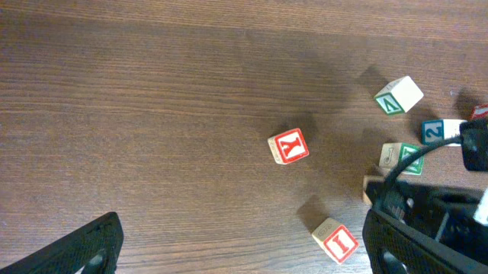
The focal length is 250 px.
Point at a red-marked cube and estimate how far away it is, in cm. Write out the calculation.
Pixel: (288, 148)
Endpoints: (283, 133), (294, 161)
Span in the image = sqrt((294 - 283)**2 + (161 - 133)**2) = 30 px
True span ~ 3.1 cm
Depth = focal length * true span / span in the image = 250 * 3.1 / 30 = 25.8 cm
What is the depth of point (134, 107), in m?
0.269
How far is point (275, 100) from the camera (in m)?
0.288
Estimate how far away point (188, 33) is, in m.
0.282
